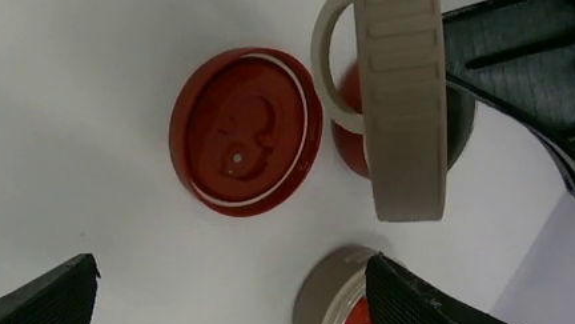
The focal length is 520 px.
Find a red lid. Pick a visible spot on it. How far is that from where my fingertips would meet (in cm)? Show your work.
Where the fingertips would meet: pixel (226, 267), depth ≈ 14.9 cm
Red lid: pixel (246, 118), depth ≈ 36.2 cm
Ahead = object depth - fingertip depth = 36.2 - 14.9 = 21.3 cm
Right of the fingertips ≈ 0.9 cm
Down from the fingertips ≈ -7.4 cm
Straight-line distance = √(ahead² + right² + down²) = √(21.3² + 0.9² + (-7.4)²) = 22.6 cm
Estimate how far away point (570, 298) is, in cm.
64.2
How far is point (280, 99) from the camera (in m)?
0.370
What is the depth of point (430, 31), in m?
0.127
